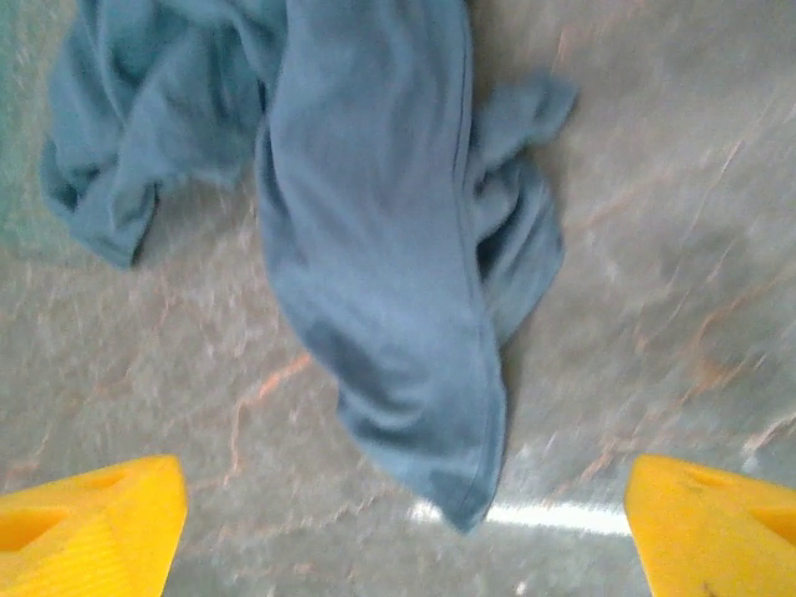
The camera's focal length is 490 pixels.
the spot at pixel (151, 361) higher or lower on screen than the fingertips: higher
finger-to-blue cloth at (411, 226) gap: 104 mm
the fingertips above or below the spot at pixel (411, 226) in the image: below
